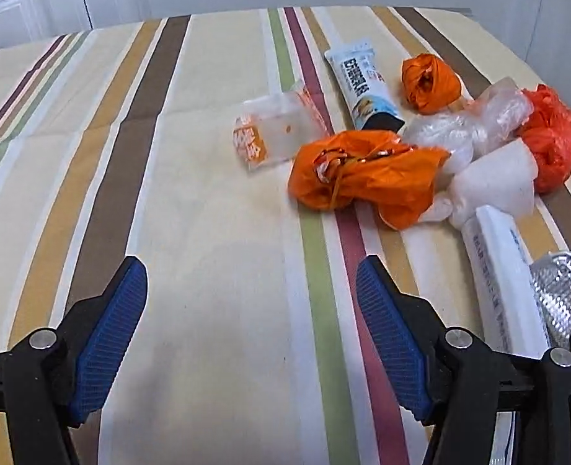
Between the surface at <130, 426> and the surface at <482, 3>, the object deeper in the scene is the surface at <482, 3>.
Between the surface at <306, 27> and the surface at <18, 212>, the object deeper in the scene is the surface at <306, 27>.
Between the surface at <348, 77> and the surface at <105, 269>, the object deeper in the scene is the surface at <348, 77>.
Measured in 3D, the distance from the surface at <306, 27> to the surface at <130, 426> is 38.8 centimetres.
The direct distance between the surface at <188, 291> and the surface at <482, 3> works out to 74.5 centimetres.
